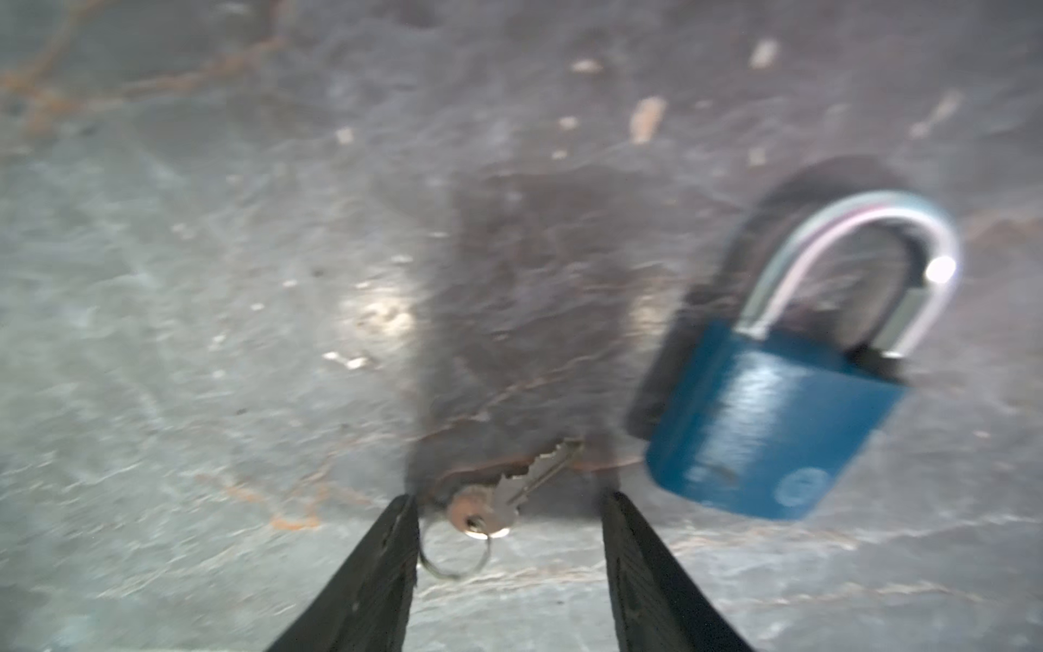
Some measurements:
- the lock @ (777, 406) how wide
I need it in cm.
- Around 3.3cm.
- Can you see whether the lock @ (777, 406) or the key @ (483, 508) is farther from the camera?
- The key.
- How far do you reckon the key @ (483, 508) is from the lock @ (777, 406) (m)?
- Around 0.073m.
